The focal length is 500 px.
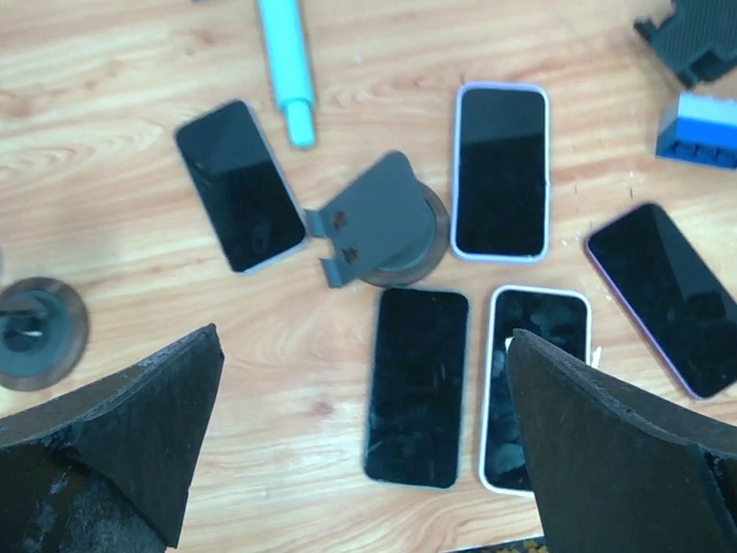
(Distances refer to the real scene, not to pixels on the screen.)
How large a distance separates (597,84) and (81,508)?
46.8 cm

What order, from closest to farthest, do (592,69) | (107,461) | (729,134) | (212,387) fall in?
(107,461) < (212,387) < (729,134) < (592,69)

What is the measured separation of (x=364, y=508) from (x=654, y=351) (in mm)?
248

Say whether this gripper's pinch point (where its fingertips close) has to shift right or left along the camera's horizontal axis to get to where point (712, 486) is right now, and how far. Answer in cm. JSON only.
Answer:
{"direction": "right", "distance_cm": 4.6}

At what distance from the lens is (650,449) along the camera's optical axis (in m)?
0.08

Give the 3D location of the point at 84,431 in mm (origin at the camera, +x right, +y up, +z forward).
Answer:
(-44, -24, 76)

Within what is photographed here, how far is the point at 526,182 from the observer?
1.307ft

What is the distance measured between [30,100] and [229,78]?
0.618 feet

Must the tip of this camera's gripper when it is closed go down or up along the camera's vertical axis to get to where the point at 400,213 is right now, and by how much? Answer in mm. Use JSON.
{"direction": "up", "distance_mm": 62}

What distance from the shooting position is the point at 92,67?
0.46 metres

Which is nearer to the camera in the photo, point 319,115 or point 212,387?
point 212,387

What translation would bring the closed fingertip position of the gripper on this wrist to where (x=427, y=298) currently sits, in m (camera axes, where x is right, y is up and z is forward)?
(0.047, 0.001, 0.237)

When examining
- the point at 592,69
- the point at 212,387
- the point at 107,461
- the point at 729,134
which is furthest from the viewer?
the point at 592,69

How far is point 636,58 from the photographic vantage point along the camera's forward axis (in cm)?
42.7

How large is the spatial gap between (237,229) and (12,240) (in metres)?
0.20

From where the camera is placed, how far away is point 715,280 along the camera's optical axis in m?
0.38

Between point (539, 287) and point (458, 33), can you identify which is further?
point (458, 33)

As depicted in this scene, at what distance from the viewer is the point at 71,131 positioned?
0.45 m

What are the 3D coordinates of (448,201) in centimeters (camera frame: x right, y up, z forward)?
(6.6, 6.2, 41.0)

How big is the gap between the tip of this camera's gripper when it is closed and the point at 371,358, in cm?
24.3

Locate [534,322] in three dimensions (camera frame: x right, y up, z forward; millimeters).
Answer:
(126, -35, 376)

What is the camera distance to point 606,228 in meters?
0.39

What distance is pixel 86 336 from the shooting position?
40.5 centimetres

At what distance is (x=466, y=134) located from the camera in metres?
0.41

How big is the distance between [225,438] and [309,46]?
0.34 meters

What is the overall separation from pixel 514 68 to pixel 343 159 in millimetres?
169

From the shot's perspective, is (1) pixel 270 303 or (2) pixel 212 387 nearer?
(2) pixel 212 387
